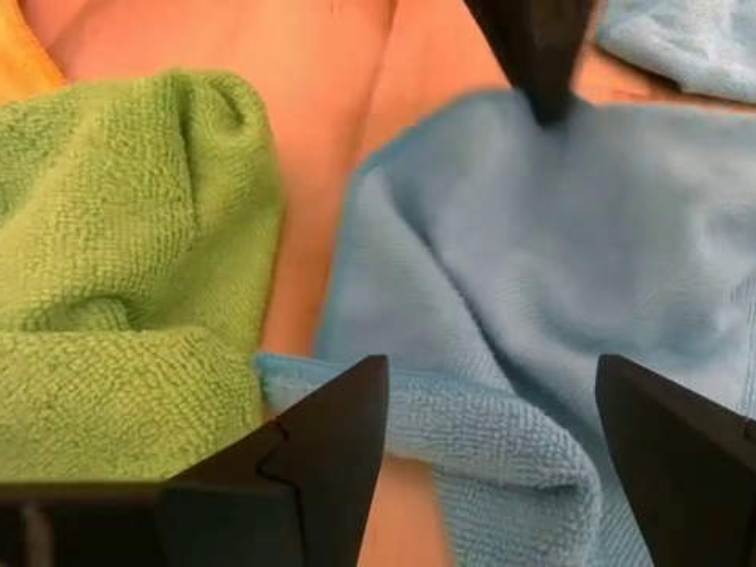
(1) Is the separation between the cloth seen at [3, 65] and the tool tip below 40 cm? (yes/no)
Solution: Yes.
(2) Along the gripper's forward direction, how far do the fingertips have left to the blue towel seen at [633, 233]?
Solution: About 6.8 cm along the axis.
(3) How far ahead of the fingertips, along the approach axis, is the green towel seen at [118, 205]?
Solution: 4.3 cm from the fingertips.
(4) Relative to my fingertips, how far to the side is the green towel seen at [118, 205]?
Solution: Should be 10.2 cm left.
(5) Which way, and how far, should the hand shift sideways to be centered on the blue towel seen at [633, 233]?
Solution: From here, 4.9 cm right.
